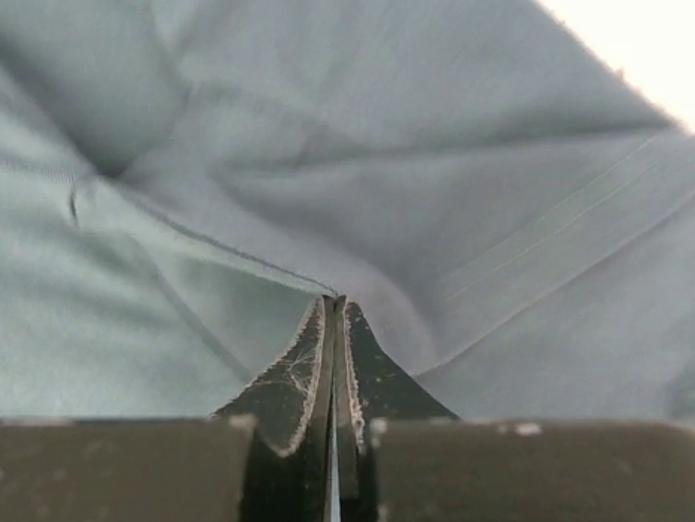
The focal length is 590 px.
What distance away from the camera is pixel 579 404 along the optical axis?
20.5cm

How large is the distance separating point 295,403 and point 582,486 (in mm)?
57

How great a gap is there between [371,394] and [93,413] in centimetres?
13.4

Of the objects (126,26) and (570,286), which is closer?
(126,26)

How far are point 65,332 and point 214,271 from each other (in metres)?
0.052

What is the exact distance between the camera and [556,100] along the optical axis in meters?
0.192

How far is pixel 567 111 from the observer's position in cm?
19.4

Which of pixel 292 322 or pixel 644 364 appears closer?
pixel 292 322

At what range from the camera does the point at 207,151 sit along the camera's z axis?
7.09 inches

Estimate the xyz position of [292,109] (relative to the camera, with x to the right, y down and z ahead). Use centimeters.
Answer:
(-1.7, -4.7, 17.8)

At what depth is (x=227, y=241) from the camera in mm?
176

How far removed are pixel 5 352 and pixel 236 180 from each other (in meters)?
0.092

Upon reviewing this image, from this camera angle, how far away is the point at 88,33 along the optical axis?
17.6 centimetres

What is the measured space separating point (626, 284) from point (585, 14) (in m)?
0.094

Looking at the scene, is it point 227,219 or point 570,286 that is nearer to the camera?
point 227,219

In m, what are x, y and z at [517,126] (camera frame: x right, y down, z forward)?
(0.057, -0.045, 0.192)

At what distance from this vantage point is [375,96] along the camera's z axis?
0.599 ft

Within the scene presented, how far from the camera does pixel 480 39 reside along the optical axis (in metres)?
0.187

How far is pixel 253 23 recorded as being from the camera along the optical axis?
6.88 inches

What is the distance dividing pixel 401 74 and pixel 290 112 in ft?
0.123

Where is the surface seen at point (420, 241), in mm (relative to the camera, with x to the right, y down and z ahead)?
(24, -7, 191)
